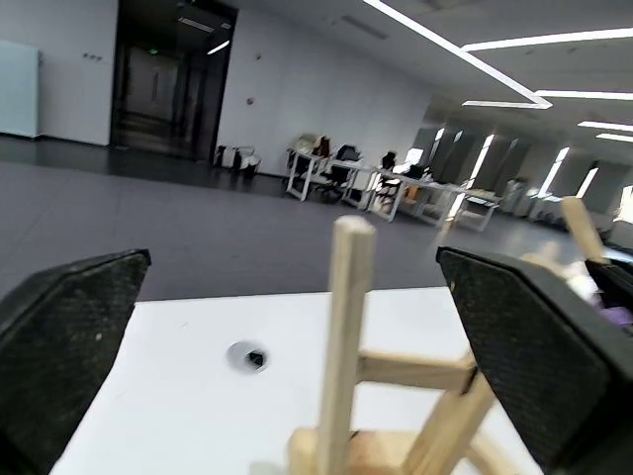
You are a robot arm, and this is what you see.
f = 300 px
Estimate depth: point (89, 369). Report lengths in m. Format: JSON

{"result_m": 0.07}

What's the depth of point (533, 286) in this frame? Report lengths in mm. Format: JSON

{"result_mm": 61}

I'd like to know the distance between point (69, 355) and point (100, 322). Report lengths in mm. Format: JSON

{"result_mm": 12}

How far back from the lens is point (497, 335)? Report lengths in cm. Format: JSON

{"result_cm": 7}

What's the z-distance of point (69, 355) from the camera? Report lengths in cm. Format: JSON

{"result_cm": 6}

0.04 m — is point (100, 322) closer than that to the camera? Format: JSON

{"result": false}

